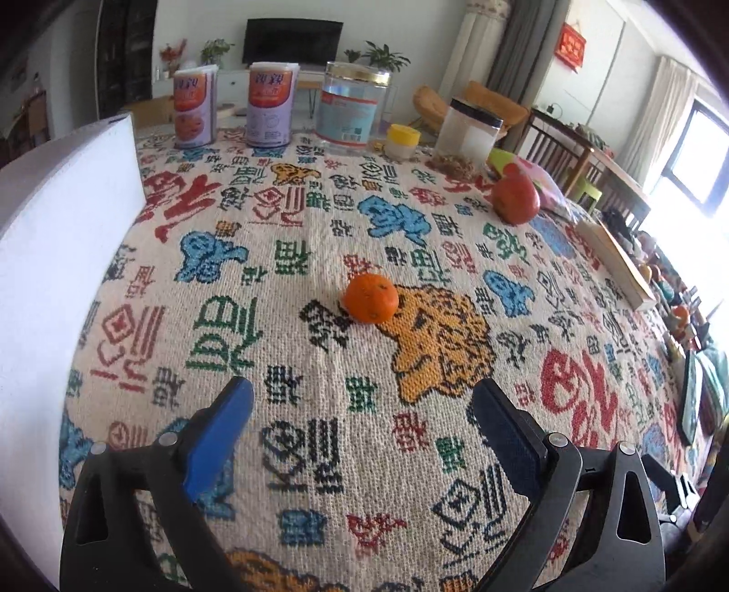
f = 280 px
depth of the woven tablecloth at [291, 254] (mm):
206
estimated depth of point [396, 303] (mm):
175
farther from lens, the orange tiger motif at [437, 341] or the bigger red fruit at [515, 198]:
bigger red fruit
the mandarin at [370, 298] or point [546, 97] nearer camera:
mandarin at [370, 298]
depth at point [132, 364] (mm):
125
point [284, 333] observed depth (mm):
163
